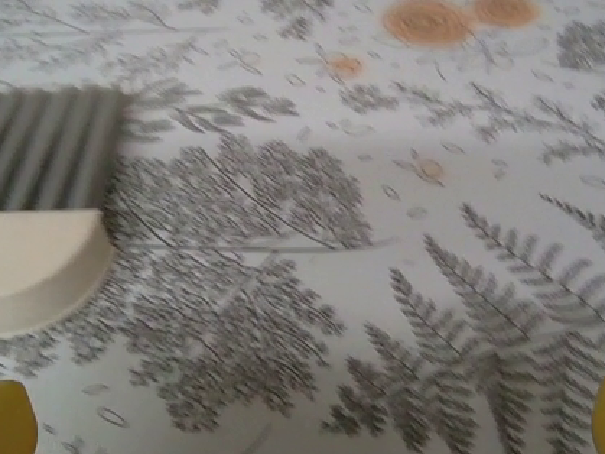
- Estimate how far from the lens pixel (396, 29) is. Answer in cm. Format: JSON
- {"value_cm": 25.6}
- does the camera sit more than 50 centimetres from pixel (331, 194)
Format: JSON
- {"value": false}
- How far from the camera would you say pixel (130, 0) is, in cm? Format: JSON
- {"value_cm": 26.8}
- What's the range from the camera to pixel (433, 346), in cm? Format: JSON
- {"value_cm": 16.5}
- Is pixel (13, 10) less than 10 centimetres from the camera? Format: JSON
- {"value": false}
